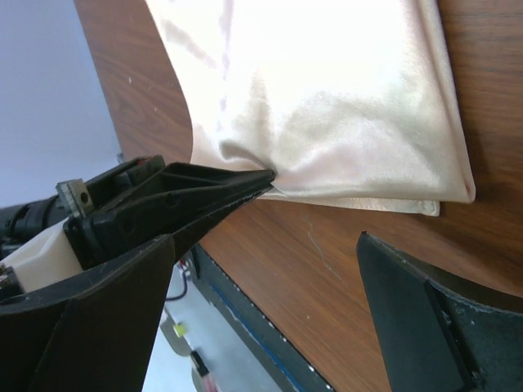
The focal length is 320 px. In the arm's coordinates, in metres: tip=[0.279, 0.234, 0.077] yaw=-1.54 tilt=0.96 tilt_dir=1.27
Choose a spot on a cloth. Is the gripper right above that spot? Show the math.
Cloth: at (328, 93)
Spot straight below the gripper: (351, 197)
Error right in the image ≈ -0.024 m
Error up in the image ≈ 0.052 m
Image right, in the arm's axes = (cos(yaw), sin(yaw)) = (cos(-1.54), sin(-1.54)) = (0.031, -1.000)
Image up, in the arm's axes = (-sin(yaw), cos(yaw)) = (1.000, 0.031)
Move = error right · image right + error up · image up = -0.024 · (0.031, -1.000) + 0.052 · (1.000, 0.031) = (0.051, 0.026) m
Goal = tip + move = (0.279, 0.234) + (0.051, 0.026) = (0.330, 0.260) m
Distance to move = √(0.051² + 0.026²) = 0.057 m
Lined up (within 0.02 m)? 0.057 ≥ 0.02, so no
